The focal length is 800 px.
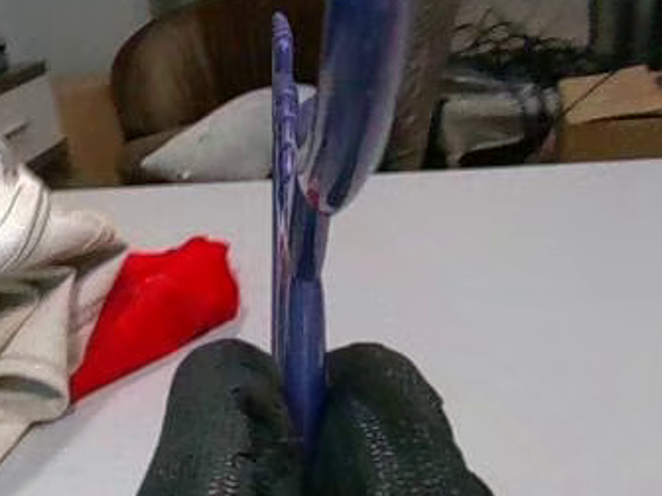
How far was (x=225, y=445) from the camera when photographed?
0.232ft

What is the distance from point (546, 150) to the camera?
4.626ft

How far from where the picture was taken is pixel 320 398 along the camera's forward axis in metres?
0.082

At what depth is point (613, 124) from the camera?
3.933 feet

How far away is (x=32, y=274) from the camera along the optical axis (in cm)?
42.5

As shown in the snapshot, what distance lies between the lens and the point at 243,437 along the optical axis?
7.2 cm

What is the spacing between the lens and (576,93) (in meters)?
1.320

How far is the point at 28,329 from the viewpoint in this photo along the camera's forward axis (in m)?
0.410

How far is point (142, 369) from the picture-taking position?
1.452ft
